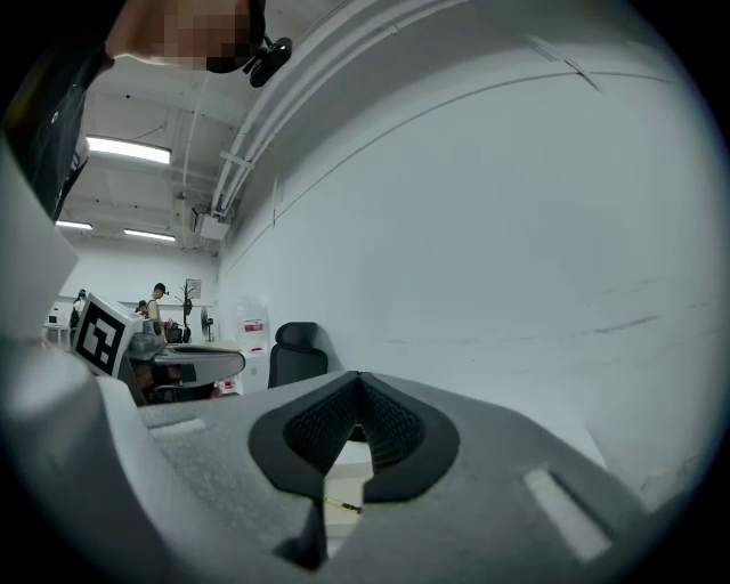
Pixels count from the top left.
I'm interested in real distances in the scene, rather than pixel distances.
### How far is the point at [208, 252] from the point at [224, 311]?
roughly 2.37 m

### What is the depth value of the point at [229, 275]?
Estimated at 2.89 m.

### Are the camera and the point at [241, 221] less than 1 m apart?
no

